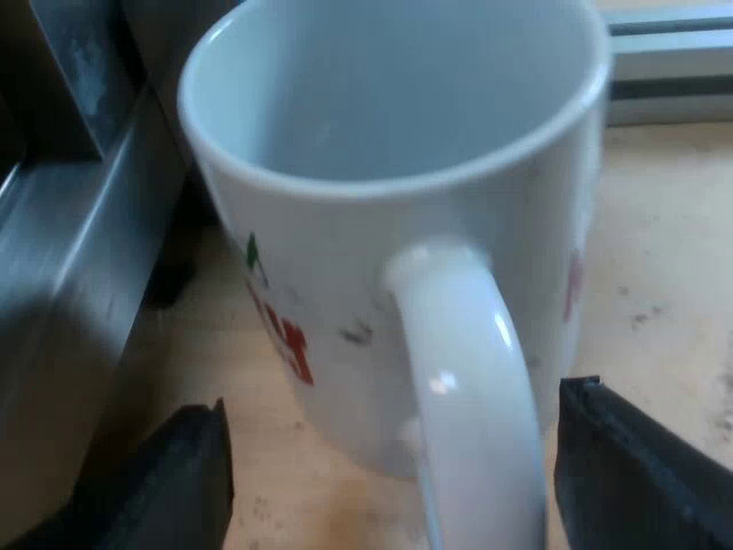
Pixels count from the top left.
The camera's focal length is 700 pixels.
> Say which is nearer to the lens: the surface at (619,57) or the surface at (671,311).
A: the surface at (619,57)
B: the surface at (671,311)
B: the surface at (671,311)
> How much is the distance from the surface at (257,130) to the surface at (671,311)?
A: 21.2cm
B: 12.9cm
B: 12.9cm
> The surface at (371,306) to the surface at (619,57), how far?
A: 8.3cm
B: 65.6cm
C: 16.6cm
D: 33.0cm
C: 16.6cm
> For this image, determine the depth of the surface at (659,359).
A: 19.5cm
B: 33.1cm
A: 19.5cm
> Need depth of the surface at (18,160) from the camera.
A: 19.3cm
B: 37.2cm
A: 19.3cm
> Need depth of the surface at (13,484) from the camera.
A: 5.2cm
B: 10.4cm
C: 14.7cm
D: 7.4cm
C: 14.7cm
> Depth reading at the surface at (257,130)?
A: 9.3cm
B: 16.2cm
B: 16.2cm
